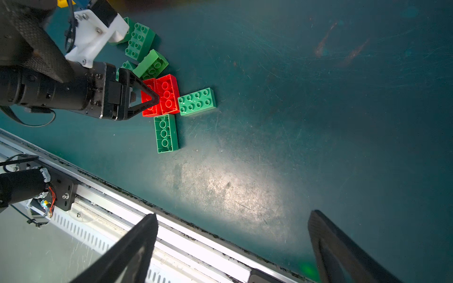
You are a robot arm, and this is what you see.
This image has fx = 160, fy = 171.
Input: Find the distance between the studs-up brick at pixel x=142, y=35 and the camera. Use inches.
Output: 12 in
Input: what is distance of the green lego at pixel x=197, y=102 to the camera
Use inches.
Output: 11 in
